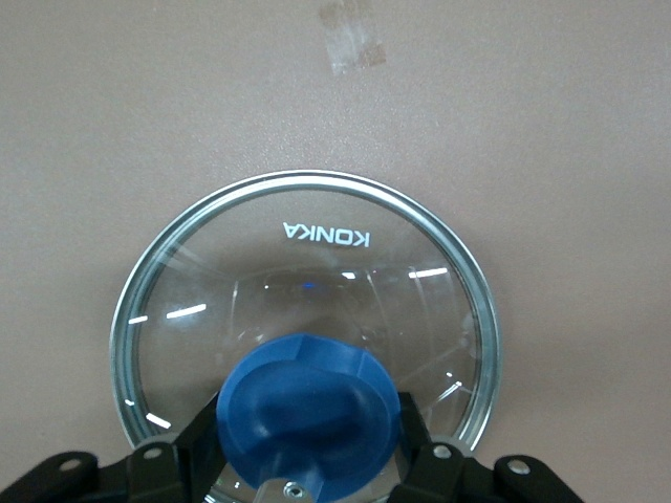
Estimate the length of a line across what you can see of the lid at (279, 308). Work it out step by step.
True size ≈ 16.6 cm
Edges: (118, 307), (494, 311)
Size in pixels = sqrt((494 - 118)^2 + (311 - 307)^2) = 376 px
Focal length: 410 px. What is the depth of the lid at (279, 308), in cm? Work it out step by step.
Depth = focal length * true size / size in pixels = 410 * 16.6 / 376 = 18.1 cm
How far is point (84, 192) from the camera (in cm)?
17.7
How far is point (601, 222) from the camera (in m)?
0.190
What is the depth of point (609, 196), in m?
0.189
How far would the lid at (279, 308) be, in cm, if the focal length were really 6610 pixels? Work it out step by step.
Depth = focal length * true size / size in pixels = 6610 * 16.6 / 376 = 291.8 cm
